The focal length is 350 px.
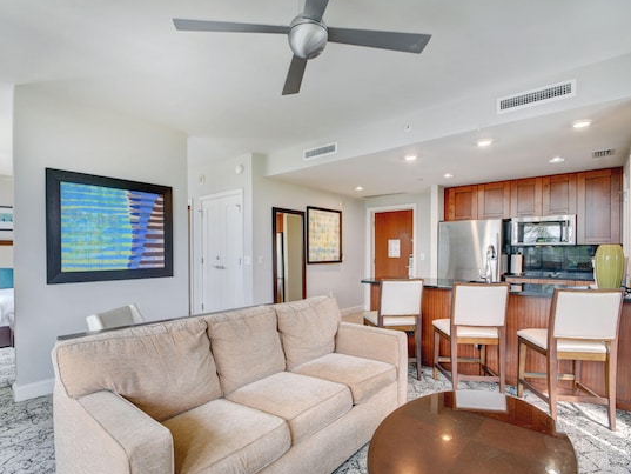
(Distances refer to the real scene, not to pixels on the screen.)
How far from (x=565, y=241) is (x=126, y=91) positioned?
211 inches

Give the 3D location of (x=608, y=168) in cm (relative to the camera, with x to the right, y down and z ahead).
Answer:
(365, -85, 451)

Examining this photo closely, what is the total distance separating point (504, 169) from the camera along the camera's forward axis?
4.57m

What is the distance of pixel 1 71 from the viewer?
2.49 meters

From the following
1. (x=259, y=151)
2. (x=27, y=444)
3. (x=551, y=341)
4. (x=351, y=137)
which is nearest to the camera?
(x=27, y=444)

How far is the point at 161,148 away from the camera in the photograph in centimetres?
370

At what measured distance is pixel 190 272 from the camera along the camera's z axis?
5.78 m

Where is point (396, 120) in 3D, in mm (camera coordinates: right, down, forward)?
(817, -1183, 3573)

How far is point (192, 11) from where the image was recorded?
194 cm

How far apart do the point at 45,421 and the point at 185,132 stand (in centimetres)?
294

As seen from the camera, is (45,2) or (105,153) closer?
(45,2)

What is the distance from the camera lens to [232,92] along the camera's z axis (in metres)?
2.92

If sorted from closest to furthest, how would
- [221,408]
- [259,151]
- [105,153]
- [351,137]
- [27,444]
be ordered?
[221,408] → [27,444] → [105,153] → [351,137] → [259,151]

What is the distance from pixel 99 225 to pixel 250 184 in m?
2.05

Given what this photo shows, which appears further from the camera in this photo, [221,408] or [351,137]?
[351,137]

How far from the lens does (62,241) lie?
9.60 ft

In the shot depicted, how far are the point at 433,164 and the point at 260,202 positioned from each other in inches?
90.6

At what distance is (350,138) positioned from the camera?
3.95m

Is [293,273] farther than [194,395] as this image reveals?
Yes

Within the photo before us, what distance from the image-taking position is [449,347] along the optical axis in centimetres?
358

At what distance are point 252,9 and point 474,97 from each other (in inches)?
80.7

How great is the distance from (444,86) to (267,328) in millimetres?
2367

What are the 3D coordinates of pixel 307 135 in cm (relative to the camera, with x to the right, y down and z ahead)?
(-11, -119, 410)
